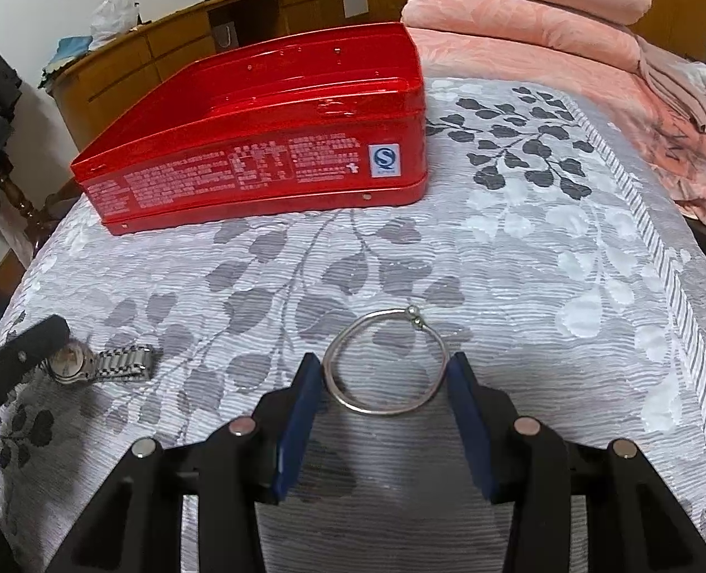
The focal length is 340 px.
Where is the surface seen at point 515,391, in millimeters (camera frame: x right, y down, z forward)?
(61, 40, 116)

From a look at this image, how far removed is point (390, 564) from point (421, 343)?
8.8 centimetres

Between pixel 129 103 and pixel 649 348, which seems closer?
pixel 649 348

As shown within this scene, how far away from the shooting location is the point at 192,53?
1274 mm

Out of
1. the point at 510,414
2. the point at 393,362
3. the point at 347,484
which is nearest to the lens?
the point at 510,414

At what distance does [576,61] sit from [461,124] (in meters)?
0.64

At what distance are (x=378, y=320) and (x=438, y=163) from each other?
125 mm

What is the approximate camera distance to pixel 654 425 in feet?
0.30

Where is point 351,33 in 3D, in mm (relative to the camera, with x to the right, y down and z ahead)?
(-9, -260, 284)

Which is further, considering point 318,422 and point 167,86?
point 167,86

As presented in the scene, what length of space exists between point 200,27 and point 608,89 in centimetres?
175.6

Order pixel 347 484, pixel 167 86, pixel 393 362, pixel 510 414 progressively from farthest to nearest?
pixel 167 86 > pixel 393 362 > pixel 347 484 > pixel 510 414

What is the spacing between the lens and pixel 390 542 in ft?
0.30

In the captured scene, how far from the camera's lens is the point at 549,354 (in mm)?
122

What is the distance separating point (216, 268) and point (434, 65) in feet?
2.06

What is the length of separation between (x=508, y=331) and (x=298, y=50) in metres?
0.34

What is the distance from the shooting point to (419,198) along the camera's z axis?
18.9cm

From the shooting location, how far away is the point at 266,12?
1611 millimetres

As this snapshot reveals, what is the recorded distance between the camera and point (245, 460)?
69 mm

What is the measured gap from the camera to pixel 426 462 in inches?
4.20

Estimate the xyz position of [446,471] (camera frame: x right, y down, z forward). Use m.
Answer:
(0.031, 0.065, 0.104)

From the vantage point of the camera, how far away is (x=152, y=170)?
17.4 centimetres

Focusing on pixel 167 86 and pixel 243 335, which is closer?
pixel 243 335
